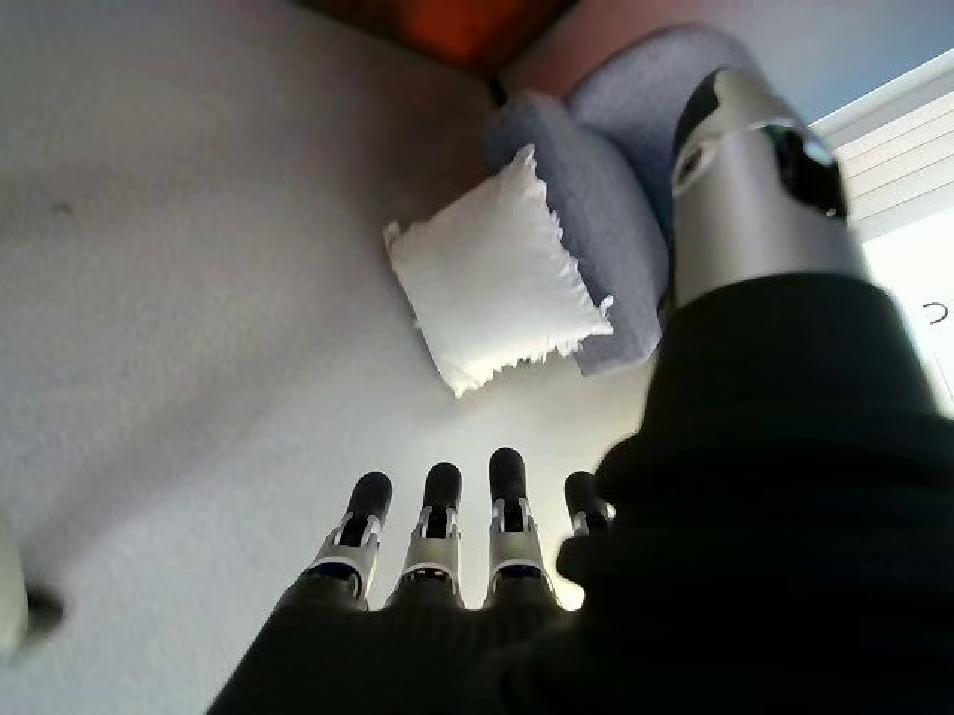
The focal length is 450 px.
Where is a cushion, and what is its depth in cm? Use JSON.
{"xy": [498, 297], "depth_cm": 91.0}
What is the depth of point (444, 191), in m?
1.289
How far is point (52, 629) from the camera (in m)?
0.499
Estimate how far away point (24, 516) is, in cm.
50.9
